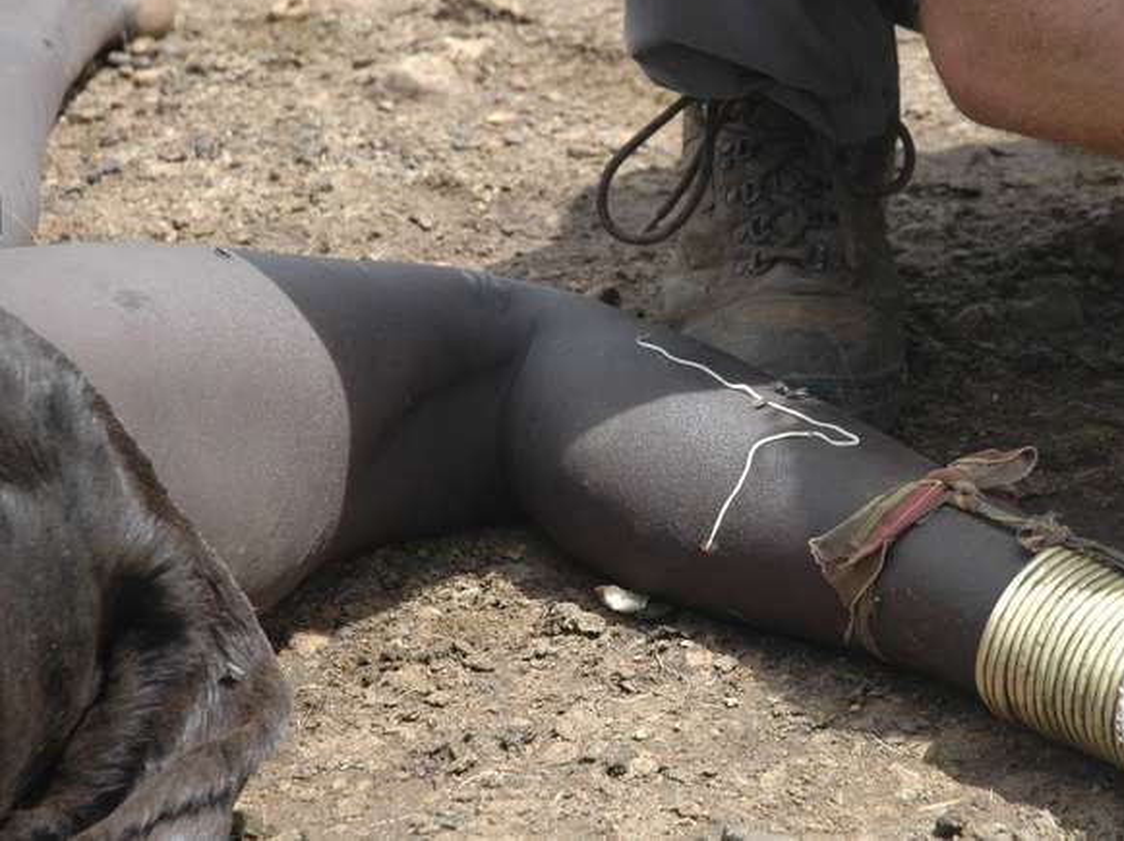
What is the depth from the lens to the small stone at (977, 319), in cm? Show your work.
Edge pixels: (952, 318), (997, 318)
Real size across the view ~ 5.3 cm
Apparent size = 997 - 952 = 45 px
Focal length ~ 4210 px
Distance = focal length * real size / apparent size = 4210 * 5.3 / 45 = 495.8 cm
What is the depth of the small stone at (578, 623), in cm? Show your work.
Edge pixels: (543, 617), (607, 623)
Real size across the view ~ 5.9 cm
Apparent size = sqrt((607 - 543)**2 + (623 - 617)**2) = 64 px
Distance = focal length * real size / apparent size = 4210 * 5.9 / 64 = 388.1 cm
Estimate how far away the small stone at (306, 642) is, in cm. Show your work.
Edge pixels: (286, 643), (331, 643)
Real size across the view ~ 4.1 cm
Apparent size = 331 - 286 = 45 px
Distance = focal length * real size / apparent size = 4210 * 4.1 / 45 = 383.6 cm
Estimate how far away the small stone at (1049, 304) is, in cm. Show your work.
Edge pixels: (1014, 307), (1084, 308)
Real size across the view ~ 8.2 cm
Apparent size = sqrt((1084 - 1014)**2 + (308 - 307)**2) = 70 px
Distance = focal length * real size / apparent size = 4210 * 8.2 / 70 = 493.2 cm
